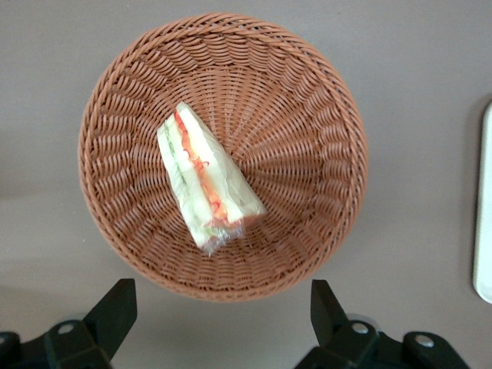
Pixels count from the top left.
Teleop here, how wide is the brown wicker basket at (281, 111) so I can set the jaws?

around 287 mm

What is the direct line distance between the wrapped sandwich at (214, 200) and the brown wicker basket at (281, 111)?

around 138 mm

